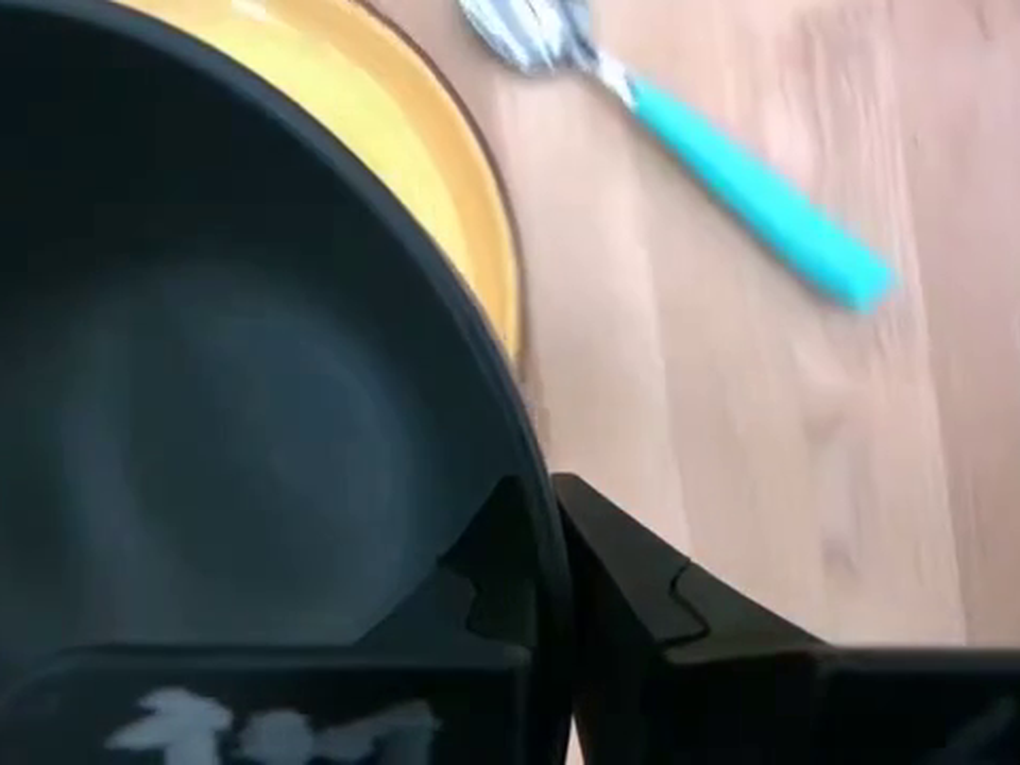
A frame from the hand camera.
**Sweeping your gaze from the left side of the picture, which of the spoon at 534,30 or the teal handle at 821,251 would you notice later?**
the teal handle

**Using pixel coordinates with the origin at the top-left corner, does the spoon at 534,30 have a smaller x value than the teal handle at 821,251?**
yes

**If x were measured leftward from the right edge, which of the plate at 315,45 and the image centre would have the higher x, the centre or the object?**
the object

**If y increases upward from the bottom of the image, is the y of the teal handle at 821,251 minus the y of the spoon at 534,30 negative or positive?**
negative

**If the photo were mistakenly rotated 180 degrees and then flipped top-to-bottom, which side of centre would the plate at 315,45 be on, left or right?**
right

